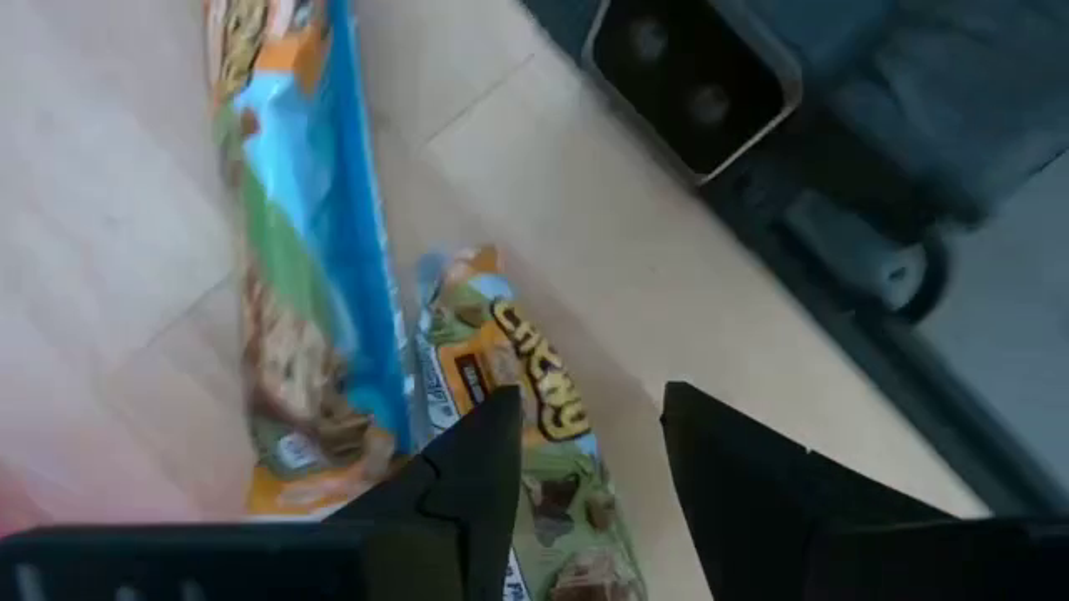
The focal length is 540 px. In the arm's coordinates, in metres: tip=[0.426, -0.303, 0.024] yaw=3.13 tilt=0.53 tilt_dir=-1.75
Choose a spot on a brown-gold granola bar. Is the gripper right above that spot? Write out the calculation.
Brown-gold granola bar: at (535, 416)
Where the gripper would land: (581, 400)
Error right in the picture ~ -0.010 m
Error up in the picture ~ -0.003 m
Picture right, in the arm's axes = (cos(yaw), sin(yaw)) = (cos(3.13), sin(3.13)) = (-1.000, 0.012)
Picture up, in the arm's axes = (-sin(yaw), cos(yaw)) = (-0.012, -1.000)
Move = error right * picture right + error up * picture up = -0.010 * (-1.000, 0.012) + (-0.003) * (-0.012, -1.000) = (0.010, 0.003) m
Target = tip + move = (0.426, -0.303) + (0.010, 0.003) = (0.436, -0.300) m
Length of the move = sqrt(0.010**2 + 0.003**2) = 0.010 m
Lined up (within 0.02 m)? 0.010 < 0.02, so yes
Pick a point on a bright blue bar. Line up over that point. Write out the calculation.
Bright blue bar: at (309, 251)
Where the gripper would land: (581, 400)
Error right in the picture ~ -0.055 m
Error up in the picture ~ 0.029 m
Picture right, in the arm's axes = (cos(yaw), sin(yaw)) = (cos(3.13), sin(3.13)) = (-1.000, 0.012)
Picture up, in the arm's axes = (-sin(yaw), cos(yaw)) = (-0.012, -1.000)
Move = error right * picture right + error up * picture up = -0.055 * (-1.000, 0.012) + 0.029 * (-0.012, -1.000) = (0.055, -0.030) m
Target = tip + move = (0.426, -0.303) + (0.055, -0.030) = (0.481, -0.333) m
Length of the move = sqrt(0.055**2 + (-0.030)**2) = 0.063 m
Lined up before moving (within 0.02 m)? 0.063 >= 0.02, so no
